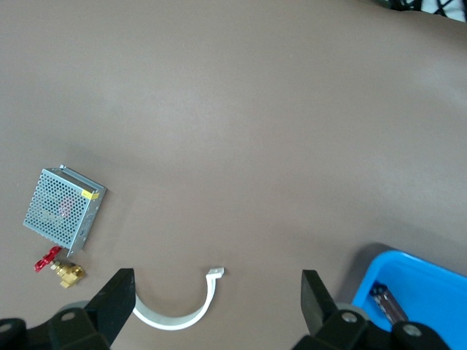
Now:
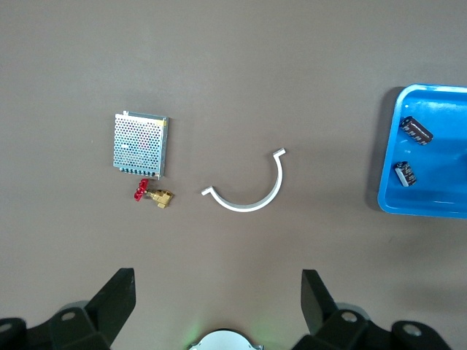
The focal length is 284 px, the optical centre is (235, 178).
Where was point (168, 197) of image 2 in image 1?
[76, 278]
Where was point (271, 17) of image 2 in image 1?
[252, 118]
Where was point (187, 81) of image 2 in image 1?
[138, 155]
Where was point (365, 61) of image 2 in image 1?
[348, 201]
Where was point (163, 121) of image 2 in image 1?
[91, 194]
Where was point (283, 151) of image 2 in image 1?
[222, 273]
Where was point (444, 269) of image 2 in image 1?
out of view
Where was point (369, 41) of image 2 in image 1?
[359, 180]
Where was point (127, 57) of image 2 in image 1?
[82, 109]
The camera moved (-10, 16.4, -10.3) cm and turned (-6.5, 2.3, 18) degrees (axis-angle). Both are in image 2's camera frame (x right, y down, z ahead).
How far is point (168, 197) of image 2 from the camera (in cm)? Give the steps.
Same point in image 1: (76, 278)
Lens distortion: small
Corrected for the turn = (76, 278) rotated by (6.5, -2.3, -18) degrees = (101, 290)
Disparity in y = 290 - 197 = 93 px
Pixels from centre = 290 - 178 = 112 px
Depth = (focal length × move down - pixels from centre × move ahead) / disparity = (284 × 16.4 - 112 × (-10.3)) / 93 = (4657.6 - (-1153.6)) / 93 = 5811.2 / 93 = 62.5 cm
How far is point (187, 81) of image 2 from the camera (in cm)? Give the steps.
Same point in image 1: (138, 155)
Lens distortion: small
Corrected for the turn = (138, 155) rotated by (6.5, -2.3, -18) degrees = (117, 156)
Disparity in y = 156 - 81 = 75 px
Pixels from centre = 156 - 178 = -22 px
Depth = (focal length × move down - pixels from centre × move ahead) / disparity = (284 × 16.4 - (-22) × (-10.3)) / 75 = (4657.6 - 226.6) / 75 = 4431 / 75 = 59.1 cm
